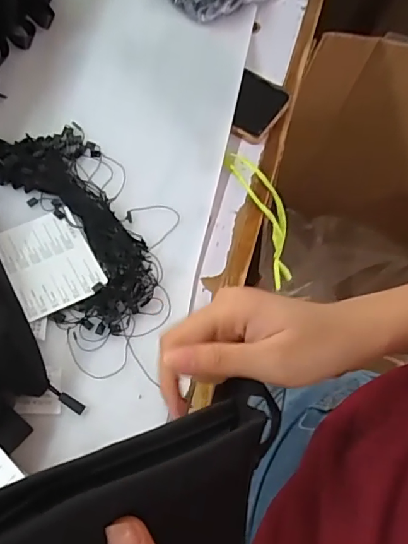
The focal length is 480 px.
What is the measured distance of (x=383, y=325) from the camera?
301 mm

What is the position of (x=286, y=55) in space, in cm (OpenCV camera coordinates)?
(8.8, -24.6, 63.3)

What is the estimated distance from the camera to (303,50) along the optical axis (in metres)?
0.64

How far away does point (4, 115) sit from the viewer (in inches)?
20.05

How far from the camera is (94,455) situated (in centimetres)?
17.8

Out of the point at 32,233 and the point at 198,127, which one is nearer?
the point at 32,233

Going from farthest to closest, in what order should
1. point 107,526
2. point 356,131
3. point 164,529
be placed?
point 356,131, point 164,529, point 107,526

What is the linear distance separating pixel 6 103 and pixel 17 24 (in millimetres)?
109

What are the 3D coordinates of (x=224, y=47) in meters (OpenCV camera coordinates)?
(0.015, -0.241, 0.587)

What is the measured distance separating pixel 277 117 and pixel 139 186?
7.10 inches

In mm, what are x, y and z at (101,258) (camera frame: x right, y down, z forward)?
(-101, -11, 452)

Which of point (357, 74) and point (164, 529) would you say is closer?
point (164, 529)

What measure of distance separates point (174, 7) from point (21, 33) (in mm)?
180

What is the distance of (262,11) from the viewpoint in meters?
0.65

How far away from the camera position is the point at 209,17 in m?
0.59

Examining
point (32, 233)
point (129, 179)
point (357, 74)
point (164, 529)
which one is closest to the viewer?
point (164, 529)

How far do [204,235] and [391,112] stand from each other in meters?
0.74

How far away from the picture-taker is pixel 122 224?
46.8 cm

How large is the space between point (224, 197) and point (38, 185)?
0.622ft

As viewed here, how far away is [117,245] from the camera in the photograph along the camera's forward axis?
1.501 ft

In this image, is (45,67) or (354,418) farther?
(45,67)

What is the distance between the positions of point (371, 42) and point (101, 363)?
789 mm

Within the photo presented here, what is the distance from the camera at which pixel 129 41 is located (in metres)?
0.58
